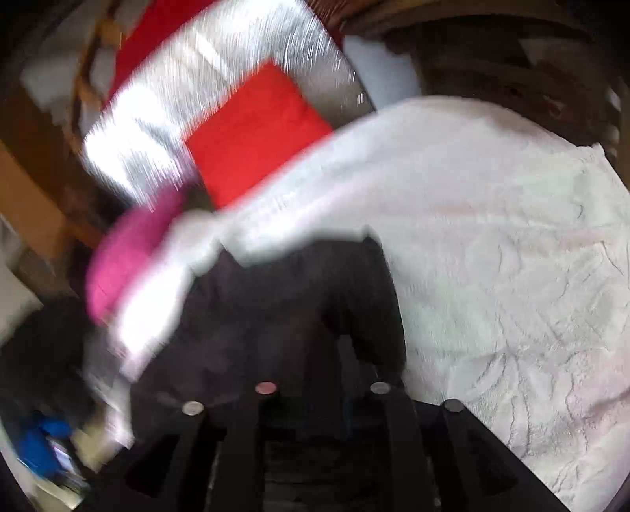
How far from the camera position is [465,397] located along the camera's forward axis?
0.129 m

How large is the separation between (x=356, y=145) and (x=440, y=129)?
15.4 cm

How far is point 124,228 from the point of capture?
19.49 inches

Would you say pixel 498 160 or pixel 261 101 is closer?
pixel 498 160

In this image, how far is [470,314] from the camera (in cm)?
15.7

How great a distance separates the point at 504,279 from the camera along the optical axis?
0.496ft

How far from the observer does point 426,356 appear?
161mm

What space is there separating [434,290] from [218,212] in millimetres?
577

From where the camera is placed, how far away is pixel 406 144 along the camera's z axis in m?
0.302

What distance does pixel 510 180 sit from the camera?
181 mm

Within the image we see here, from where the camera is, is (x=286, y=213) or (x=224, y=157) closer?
(x=286, y=213)

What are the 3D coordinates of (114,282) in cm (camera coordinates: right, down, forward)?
(-54.2, 1.8, 46.6)

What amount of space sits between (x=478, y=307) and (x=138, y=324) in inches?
28.96

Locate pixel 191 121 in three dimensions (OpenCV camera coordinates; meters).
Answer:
(-0.436, -0.527, 0.616)

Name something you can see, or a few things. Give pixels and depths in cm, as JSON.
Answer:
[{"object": "white cover", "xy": [512, 256], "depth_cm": 15.4}]

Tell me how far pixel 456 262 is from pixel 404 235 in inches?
2.42

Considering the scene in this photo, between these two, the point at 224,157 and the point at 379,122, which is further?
the point at 224,157

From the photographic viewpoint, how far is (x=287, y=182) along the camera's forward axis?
44.3cm
